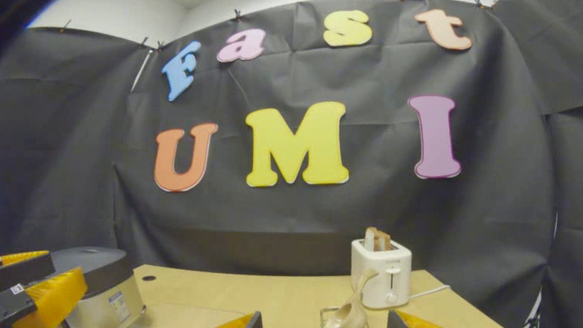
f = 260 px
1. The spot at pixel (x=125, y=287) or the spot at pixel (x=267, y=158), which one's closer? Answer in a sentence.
The spot at pixel (x=125, y=287) is closer to the camera.
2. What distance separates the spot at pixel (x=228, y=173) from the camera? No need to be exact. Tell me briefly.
93 cm, roughly.
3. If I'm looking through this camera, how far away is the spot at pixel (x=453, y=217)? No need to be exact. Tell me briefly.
Approximately 67 cm.
